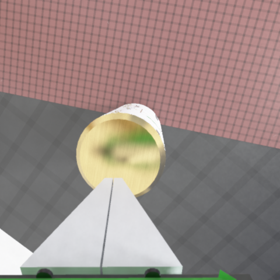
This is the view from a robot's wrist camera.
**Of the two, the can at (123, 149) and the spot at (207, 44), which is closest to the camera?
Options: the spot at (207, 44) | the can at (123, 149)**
the can at (123, 149)

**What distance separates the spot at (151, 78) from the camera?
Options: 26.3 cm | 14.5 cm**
26.3 cm

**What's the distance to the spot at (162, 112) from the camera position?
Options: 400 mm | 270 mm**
270 mm

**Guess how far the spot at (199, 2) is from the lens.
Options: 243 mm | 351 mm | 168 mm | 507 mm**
243 mm

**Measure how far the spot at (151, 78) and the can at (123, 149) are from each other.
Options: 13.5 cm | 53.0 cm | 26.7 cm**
13.5 cm

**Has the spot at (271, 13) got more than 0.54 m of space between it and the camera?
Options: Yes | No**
No

